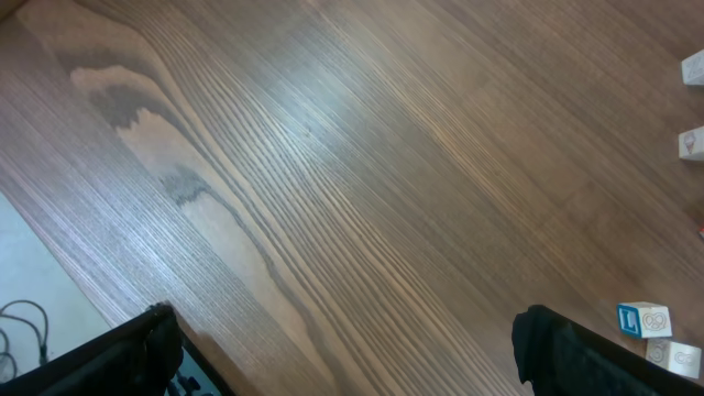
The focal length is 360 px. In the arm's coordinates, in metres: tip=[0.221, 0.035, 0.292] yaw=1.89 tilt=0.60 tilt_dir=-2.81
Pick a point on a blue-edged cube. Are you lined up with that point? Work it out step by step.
Blue-edged cube: at (644, 317)
Going straight down, the gripper lands at: (353, 268)
Error right in the picture ≈ 0.296 m
Error up in the picture ≈ -0.045 m
Picture right, in the arm's axes = (cos(yaw), sin(yaw)) = (cos(1.89), sin(1.89)) = (-0.314, 0.949)
Picture up, in the arm's axes = (-sin(yaw), cos(yaw)) = (-0.949, -0.314)
Move = error right × picture right + error up × picture up = 0.296 × (-0.314, 0.949) + (-0.045) × (-0.949, -0.314) = (-0.050, 0.295) m
New position = tip + move = (0.221, 0.035) + (-0.050, 0.295) = (0.171, 0.330) m
Length of the move = √((-0.050)² + 0.295²) = 0.299 m
Lined up (within 0.02 m)? 0.299 ≥ 0.02, so no
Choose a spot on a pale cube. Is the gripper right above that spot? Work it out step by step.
Pale cube: at (673, 355)
Going straight down, the gripper lands at: (353, 268)
Error right in the picture ≈ 0.321 m
Error up in the picture ≈ -0.082 m
Picture right, in the arm's axes = (cos(yaw), sin(yaw)) = (cos(1.89), sin(1.89)) = (-0.314, 0.949)
Picture up, in the arm's axes = (-sin(yaw), cos(yaw)) = (-0.949, -0.314)
Move = error right × picture right + error up × picture up = 0.321 × (-0.314, 0.949) + (-0.082) × (-0.949, -0.314) = (-0.023, 0.330) m
New position = tip + move = (0.221, 0.035) + (-0.023, 0.330) = (0.198, 0.365) m
Length of the move = √((-0.023)² + 0.330²) = 0.331 m
Lined up (within 0.02 m)? 0.331 ≥ 0.02, so no
